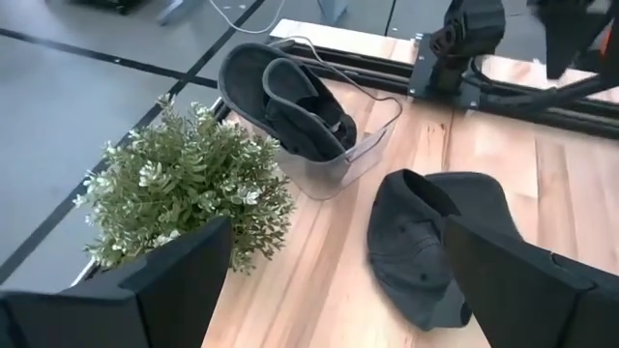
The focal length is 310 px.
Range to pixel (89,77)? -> 6.9 ft
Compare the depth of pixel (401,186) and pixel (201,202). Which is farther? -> Pixel (401,186)
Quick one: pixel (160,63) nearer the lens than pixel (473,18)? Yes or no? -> No
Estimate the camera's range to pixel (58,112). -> 6.2 ft
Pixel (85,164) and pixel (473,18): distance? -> 6.2 ft
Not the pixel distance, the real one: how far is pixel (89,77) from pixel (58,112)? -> 1.1 ft
